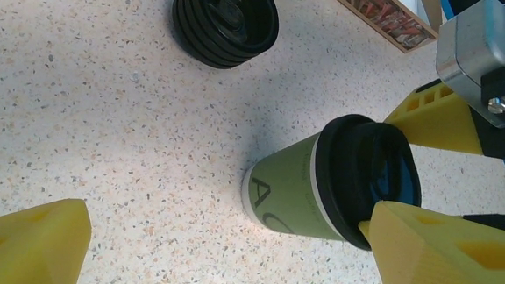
- Please estimate how far the cup located at 321,185 lies ahead of the gripper tips along its pointing axis. [m] No need to be exact. Tell me briefly.
- About 0.09 metres.
- How far left/right must the TCP travel to sit in line with the cup located at 321,185 (m)? No need to be exact. Tell me briefly.
- 0.05 metres right or so.
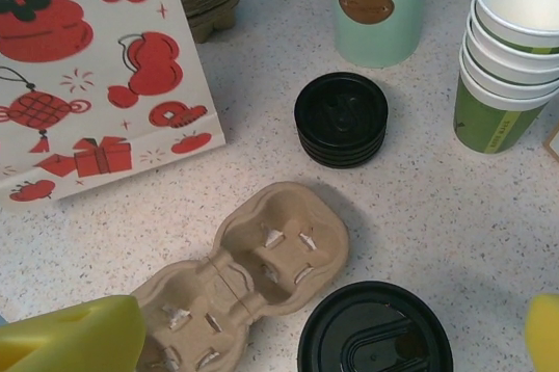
- Please estimate how far the black lid located at 374,351 lies ahead of the gripper tips along its pointing axis. [m] No need to be exact. Tell me briefly.
- About 0.09 metres.
